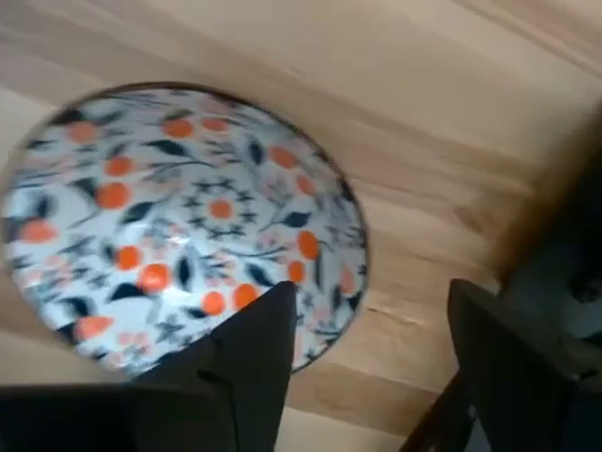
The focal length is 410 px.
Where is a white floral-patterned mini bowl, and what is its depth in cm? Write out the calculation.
Position in the image: (198, 190)
Edge pixels: (4, 233), (364, 222)
Size in pixels = √((364 - 4)² + (233 - 222)²) = 360 px
Physical size ≈ 16.6 cm
Depth = focal length · physical size / size in pixels = 410 · 16.6 / 360 = 18.9 cm
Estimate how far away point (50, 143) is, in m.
0.168
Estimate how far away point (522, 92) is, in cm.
17.1
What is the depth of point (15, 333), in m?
0.209
